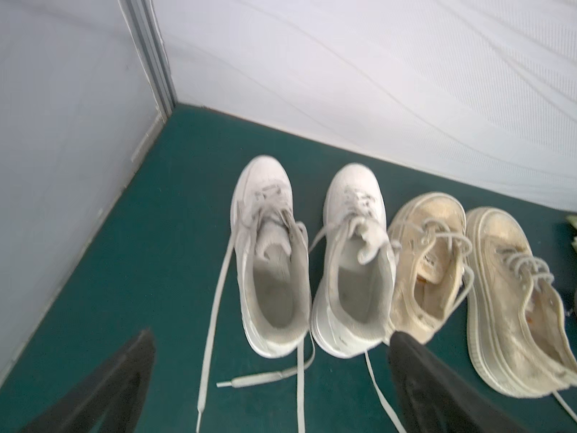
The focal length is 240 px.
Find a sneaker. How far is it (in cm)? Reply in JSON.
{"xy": [522, 357], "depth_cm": 27.1}
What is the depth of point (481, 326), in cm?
31.3
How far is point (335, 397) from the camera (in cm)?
30.2
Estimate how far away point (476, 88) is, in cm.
34.1
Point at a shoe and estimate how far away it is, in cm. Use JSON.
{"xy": [428, 224], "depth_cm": 33.7}
